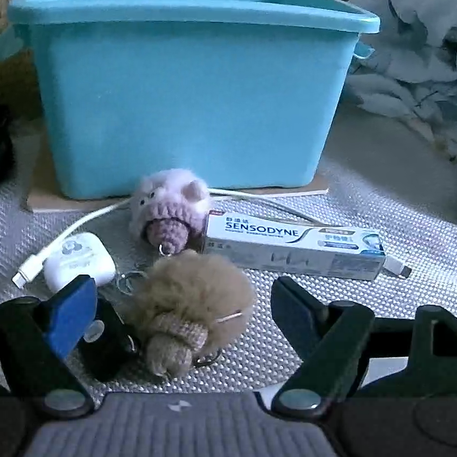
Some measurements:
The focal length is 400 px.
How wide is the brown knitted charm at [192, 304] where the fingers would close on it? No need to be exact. Around 6 centimeters across.
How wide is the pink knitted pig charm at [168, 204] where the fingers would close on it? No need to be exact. Around 5 centimeters across.
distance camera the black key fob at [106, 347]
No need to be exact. I'd say 18 centimeters.
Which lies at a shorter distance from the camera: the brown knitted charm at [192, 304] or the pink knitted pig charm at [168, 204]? Should be the brown knitted charm.
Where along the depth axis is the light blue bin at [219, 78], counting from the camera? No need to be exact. It's about 26 centimeters away.
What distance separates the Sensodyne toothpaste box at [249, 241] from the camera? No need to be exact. About 24 centimeters.
